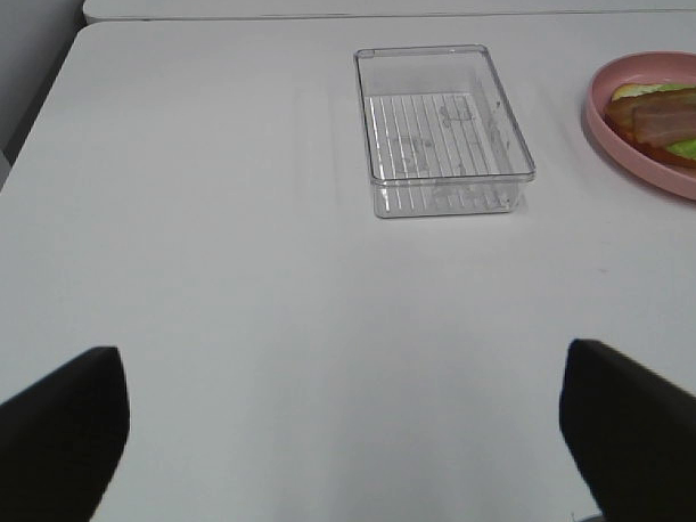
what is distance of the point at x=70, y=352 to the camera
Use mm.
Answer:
398 mm
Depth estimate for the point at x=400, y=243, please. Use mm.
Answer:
463 mm
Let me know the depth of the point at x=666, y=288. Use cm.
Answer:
43.8 cm
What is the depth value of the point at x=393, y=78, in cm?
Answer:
57.6 cm
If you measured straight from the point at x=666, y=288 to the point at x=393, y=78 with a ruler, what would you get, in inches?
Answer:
12.6 in
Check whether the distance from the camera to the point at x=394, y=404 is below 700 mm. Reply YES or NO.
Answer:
YES
